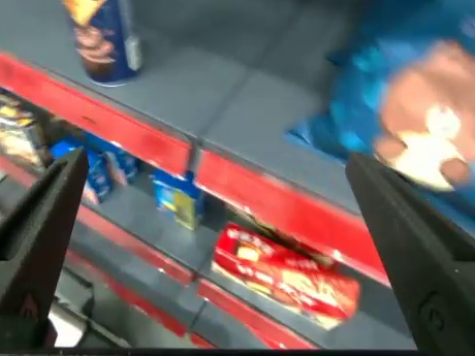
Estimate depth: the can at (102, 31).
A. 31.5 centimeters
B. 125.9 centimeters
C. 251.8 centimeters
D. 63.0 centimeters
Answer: A. 31.5 centimeters
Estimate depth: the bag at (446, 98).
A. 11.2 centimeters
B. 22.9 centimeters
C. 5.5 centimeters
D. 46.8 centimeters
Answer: B. 22.9 centimeters
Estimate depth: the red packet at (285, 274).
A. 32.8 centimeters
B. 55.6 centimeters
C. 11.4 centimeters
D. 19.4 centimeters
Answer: B. 55.6 centimeters
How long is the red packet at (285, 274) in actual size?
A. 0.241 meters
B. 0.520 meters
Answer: A. 0.241 meters
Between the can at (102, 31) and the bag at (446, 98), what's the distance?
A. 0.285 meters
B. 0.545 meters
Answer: A. 0.285 meters
